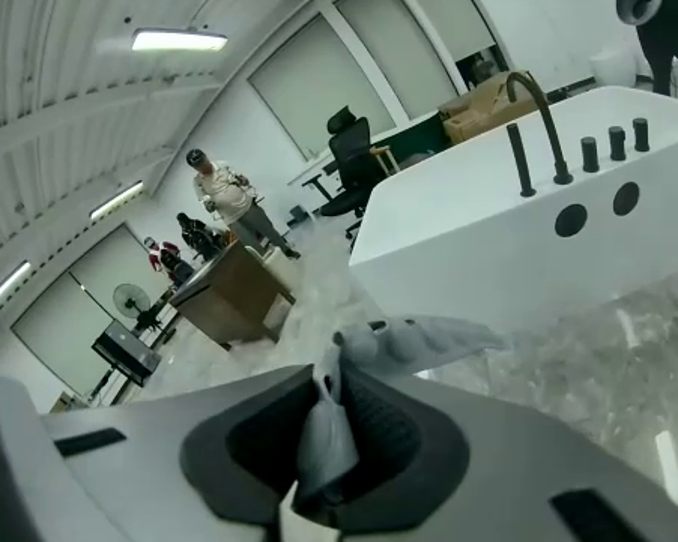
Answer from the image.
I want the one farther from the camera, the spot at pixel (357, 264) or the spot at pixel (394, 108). The spot at pixel (394, 108) is deeper.
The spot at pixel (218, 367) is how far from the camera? Its depth is about 6.2 ft.
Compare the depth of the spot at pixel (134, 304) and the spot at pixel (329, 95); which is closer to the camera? The spot at pixel (329, 95), by the look of it.
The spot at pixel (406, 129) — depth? 7.6 ft from the camera.
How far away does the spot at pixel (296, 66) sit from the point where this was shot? The spot at pixel (296, 66) sits about 8.2 ft away.
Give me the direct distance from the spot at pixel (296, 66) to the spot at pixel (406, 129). They're about 6.2 ft apart.
